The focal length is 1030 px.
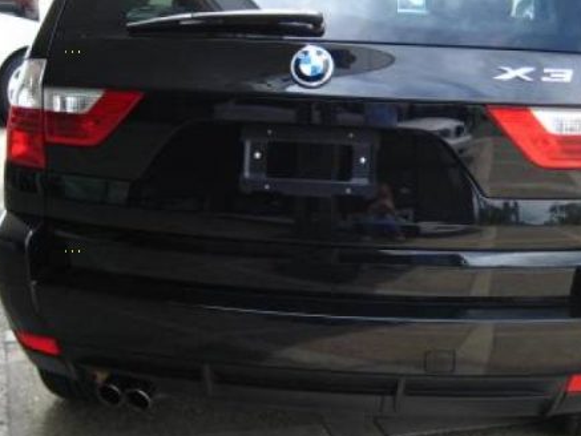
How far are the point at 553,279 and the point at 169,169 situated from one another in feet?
3.48

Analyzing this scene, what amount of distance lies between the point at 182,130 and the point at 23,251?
603 mm

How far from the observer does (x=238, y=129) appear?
272 cm

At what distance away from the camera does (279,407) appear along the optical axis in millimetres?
2894

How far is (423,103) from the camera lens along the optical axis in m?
2.63

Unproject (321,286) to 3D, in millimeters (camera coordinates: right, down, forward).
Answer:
(81, 179, 2706)

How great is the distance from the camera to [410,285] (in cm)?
267

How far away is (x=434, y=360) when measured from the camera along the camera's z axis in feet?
8.85

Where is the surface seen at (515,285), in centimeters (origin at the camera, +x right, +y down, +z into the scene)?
(59, 17, 267)

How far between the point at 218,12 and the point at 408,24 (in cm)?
52

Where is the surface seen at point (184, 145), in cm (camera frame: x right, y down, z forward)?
(-28, -19, 276)

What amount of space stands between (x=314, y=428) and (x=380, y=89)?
151 centimetres

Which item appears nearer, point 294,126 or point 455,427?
point 294,126

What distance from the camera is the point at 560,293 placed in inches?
106

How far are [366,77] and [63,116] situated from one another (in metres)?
0.86

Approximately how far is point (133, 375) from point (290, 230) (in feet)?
2.15

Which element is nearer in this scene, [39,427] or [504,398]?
[504,398]

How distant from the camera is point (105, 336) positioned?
9.52 feet

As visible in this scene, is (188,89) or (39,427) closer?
(188,89)

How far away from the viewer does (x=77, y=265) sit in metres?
2.91

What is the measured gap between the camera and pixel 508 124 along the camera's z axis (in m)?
2.63
